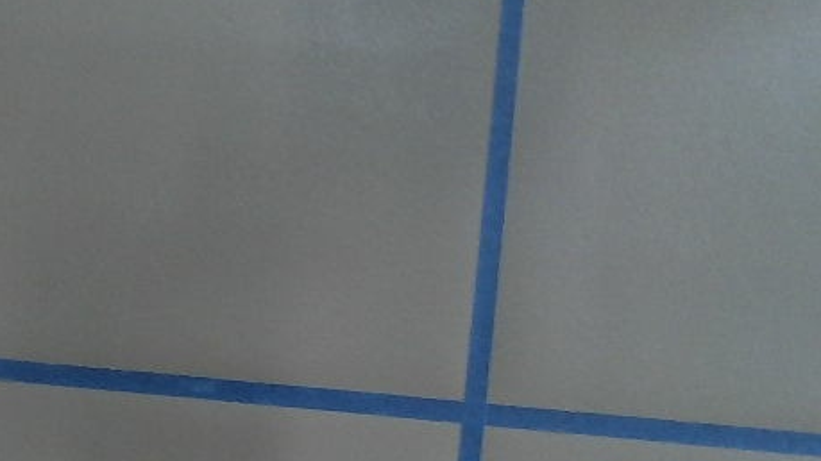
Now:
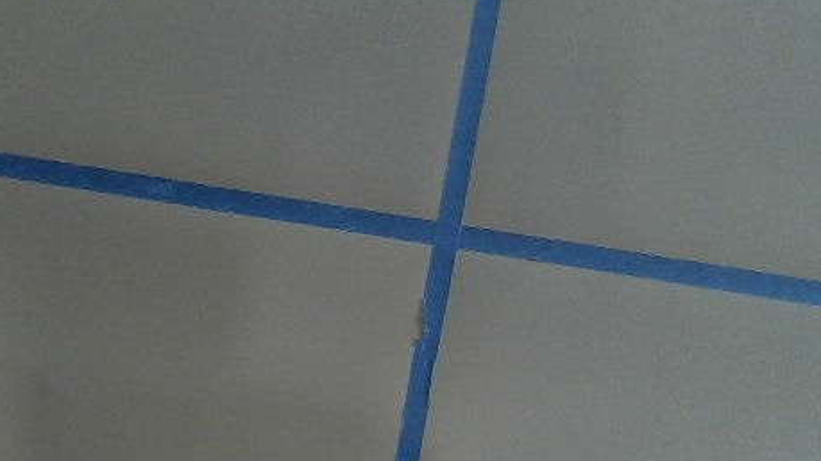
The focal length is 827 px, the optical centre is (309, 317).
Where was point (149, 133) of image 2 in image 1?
[190, 337]
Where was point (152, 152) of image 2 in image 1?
[194, 354]
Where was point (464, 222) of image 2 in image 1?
[489, 400]
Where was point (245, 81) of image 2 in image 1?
[276, 284]
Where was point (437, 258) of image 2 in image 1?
[466, 435]
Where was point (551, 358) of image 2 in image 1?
out of view
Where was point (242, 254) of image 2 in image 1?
[282, 443]
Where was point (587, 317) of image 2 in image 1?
out of view
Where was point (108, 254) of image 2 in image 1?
[157, 451]
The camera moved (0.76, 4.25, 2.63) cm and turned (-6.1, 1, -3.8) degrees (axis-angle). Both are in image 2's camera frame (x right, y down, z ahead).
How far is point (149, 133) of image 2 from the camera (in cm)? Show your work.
Same point in image 1: (190, 337)
Lens distortion: small
Without the rotation = (190, 337) rotated by (6.1, -1, 3.8) degrees = (177, 240)
Disparity in y = 240 − 133 = 107 px
Pixels from centre = 240 − 317 = -77 px
Depth = (focal length × move down − pixels from centre × move ahead) ÷ disparity = (827 × 4.25 − (-77) × 2.63) ÷ 107 = (3514.75 − (-202.51)) ÷ 107 = 3717.26 ÷ 107 = 34.7 cm
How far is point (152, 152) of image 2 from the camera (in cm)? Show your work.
Same point in image 1: (194, 354)
Lens distortion: small
Without the rotation = (194, 354) rotated by (6.1, -1, 3.8) degrees = (180, 258)
Disparity in y = 258 − 152 = 106 px
Pixels from centre = 258 − 317 = -59 px
Depth = (focal length × move down − pixels from centre × move ahead) ÷ disparity = (827 × 4.25 − (-59) × 2.63) ÷ 106 = (3514.75 − (-155.17)) ÷ 106 = 3669.92 ÷ 106 = 34.6 cm
